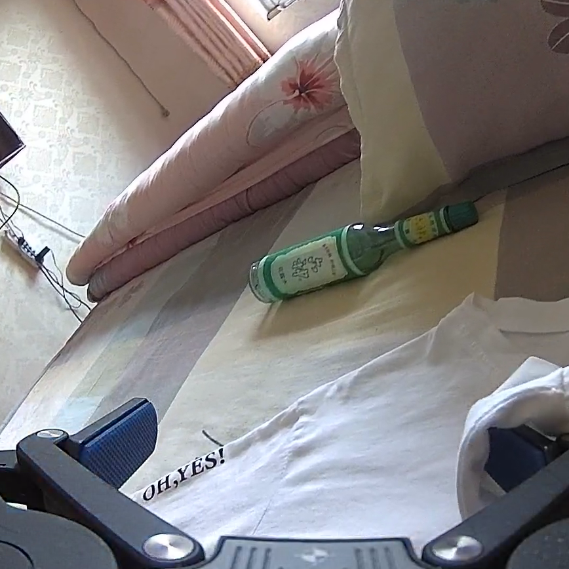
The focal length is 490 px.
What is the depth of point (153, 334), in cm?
72.6
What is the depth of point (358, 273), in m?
0.447
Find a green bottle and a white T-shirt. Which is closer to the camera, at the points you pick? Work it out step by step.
Green bottle: pixel (351, 252), depth: about 43.9 cm
White T-shirt: pixel (358, 459), depth: about 27.1 cm
Comparison: 27.1 < 43.9
Closer: white T-shirt
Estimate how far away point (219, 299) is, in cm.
64.2
